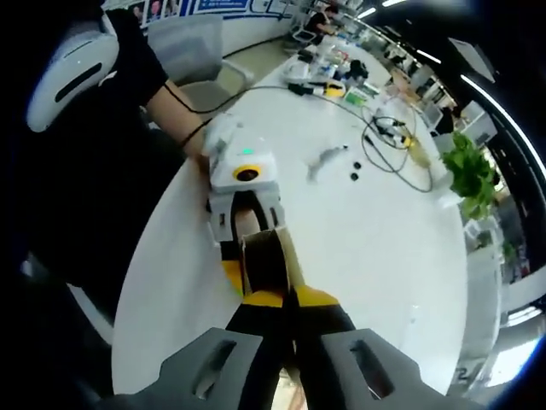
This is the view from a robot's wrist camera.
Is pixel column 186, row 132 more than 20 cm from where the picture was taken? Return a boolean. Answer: true
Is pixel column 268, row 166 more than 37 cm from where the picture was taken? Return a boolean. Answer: false
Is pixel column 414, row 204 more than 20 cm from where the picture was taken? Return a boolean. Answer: true
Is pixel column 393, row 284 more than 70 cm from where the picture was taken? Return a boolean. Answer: false
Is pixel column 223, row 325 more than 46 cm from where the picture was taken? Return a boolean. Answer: false
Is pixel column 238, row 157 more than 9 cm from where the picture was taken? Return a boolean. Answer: true
